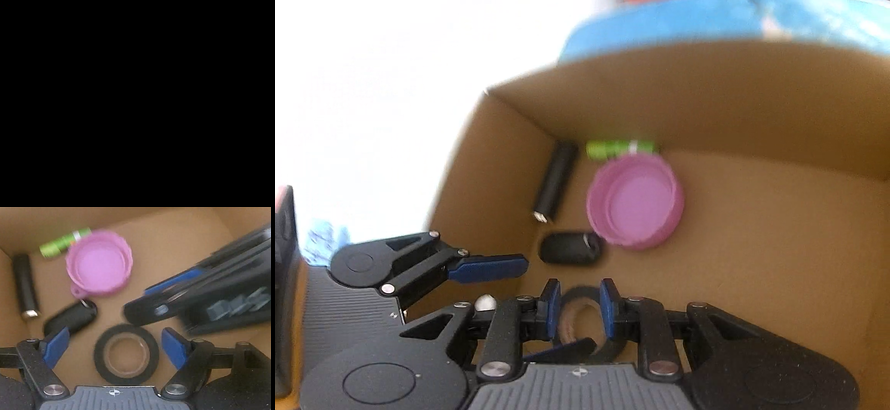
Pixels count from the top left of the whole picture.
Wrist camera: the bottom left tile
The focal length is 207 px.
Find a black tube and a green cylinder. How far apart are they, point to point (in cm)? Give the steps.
Black tube: at (26, 286), depth ≈ 20.4 cm
Green cylinder: at (63, 242), depth ≈ 22.1 cm
Offset across the image ≈ 6.1 cm
Depth offset = 22.1 - 20.4 = 1.7 cm
Straight-line distance = √(offset across the image² + depth offset²) = √(6.1² + 1.7²) = 6.3 cm
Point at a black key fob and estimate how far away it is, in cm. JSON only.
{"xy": [70, 317], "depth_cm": 19.3}
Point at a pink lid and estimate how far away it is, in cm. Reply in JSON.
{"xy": [99, 267], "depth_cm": 21.1}
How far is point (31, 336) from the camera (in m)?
0.20
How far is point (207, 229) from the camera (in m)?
0.24
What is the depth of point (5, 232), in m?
0.18
